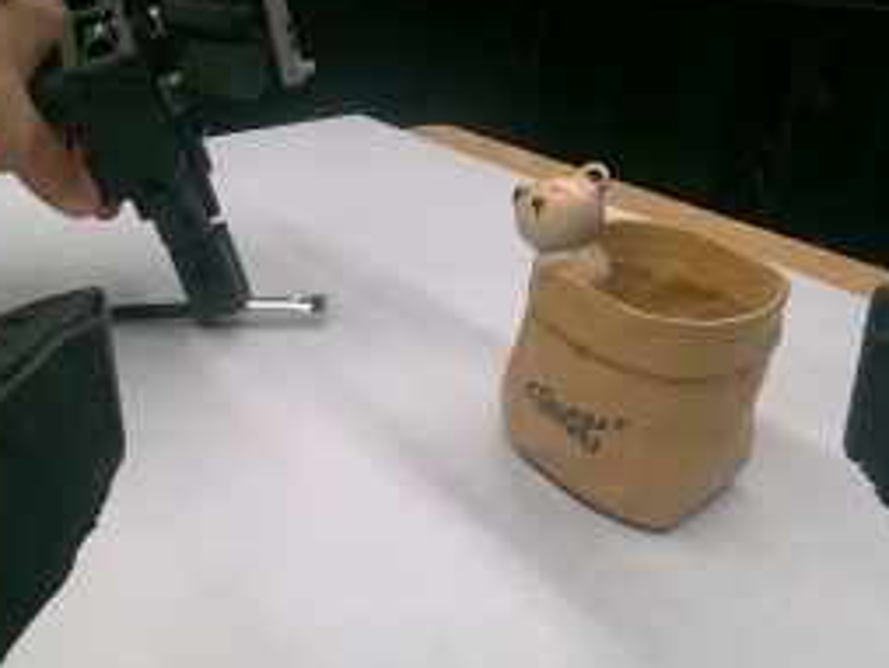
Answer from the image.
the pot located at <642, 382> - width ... 76 mm.
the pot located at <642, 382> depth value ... 222 mm.
